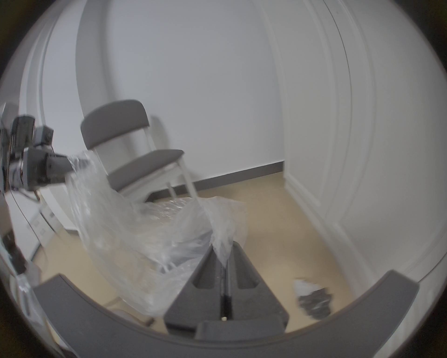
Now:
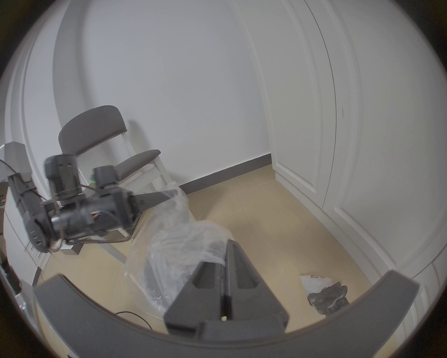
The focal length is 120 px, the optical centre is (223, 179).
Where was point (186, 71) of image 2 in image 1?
[210, 74]
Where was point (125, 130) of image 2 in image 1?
[147, 125]
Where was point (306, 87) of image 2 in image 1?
[324, 111]
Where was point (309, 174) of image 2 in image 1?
[316, 189]
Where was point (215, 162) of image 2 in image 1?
[229, 164]
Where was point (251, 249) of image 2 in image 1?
[254, 249]
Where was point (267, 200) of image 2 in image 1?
[274, 206]
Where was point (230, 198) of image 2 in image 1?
[239, 200]
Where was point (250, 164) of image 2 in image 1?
[262, 170]
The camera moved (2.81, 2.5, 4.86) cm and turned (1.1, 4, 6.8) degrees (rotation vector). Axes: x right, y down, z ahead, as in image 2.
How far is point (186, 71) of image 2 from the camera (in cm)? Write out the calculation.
Same point in image 1: (210, 74)
Lens distortion: too large to triangulate
Estimated depth ≈ 54.7 cm
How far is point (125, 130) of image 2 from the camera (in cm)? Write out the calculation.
Same point in image 1: (147, 125)
Lens distortion: too large to triangulate
Estimated depth ≈ 54.0 cm
